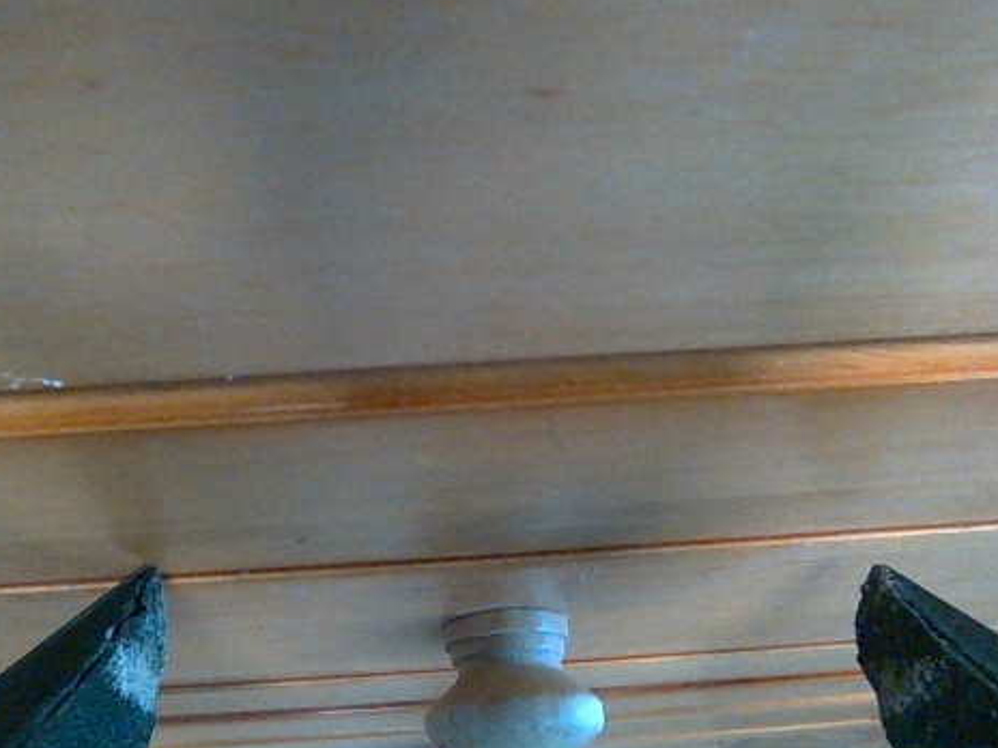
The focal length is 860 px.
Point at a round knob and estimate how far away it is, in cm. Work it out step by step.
Location: (515, 712)
Endpoints: (425, 724), (588, 692)
Apparent size = sqrt((588 - 425)^2 + (724 - 692)^2) = 166 px
Actual size ≈ 2.4 cm
Distance = focal length * actual size / apparent size = 860 * 2.4 / 166 = 12.4 cm
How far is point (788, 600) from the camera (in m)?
0.12
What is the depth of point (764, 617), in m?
0.13
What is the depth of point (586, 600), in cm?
12.1
